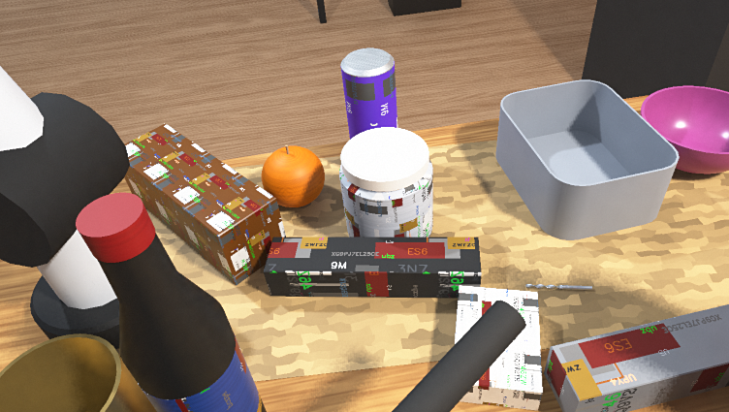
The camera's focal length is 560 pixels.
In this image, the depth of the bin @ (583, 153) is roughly 62.5 cm.
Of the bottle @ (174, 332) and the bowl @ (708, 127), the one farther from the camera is the bowl.
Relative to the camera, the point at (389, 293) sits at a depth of 49.8 cm.
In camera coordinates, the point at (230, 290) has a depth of 52.6 cm.
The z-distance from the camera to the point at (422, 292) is 49.4 cm.
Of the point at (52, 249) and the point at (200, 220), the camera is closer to the point at (52, 249).
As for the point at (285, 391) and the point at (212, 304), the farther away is the point at (285, 391).
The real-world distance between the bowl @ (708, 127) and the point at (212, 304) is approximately 58.1 cm.
